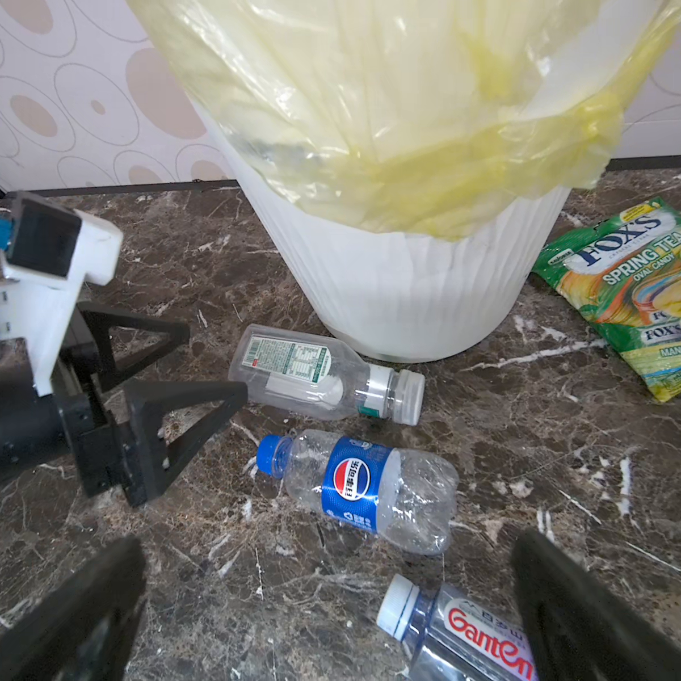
If the snack packet at 679,301 were nudged slightly leftward in the image, would it get farther sideways from the Pepsi bottle at 387,490?
no
If the picture were gradually cropped from its right side, which of the snack packet at 679,301 or the Pepsi bottle at 387,490 would survive longer?
the Pepsi bottle
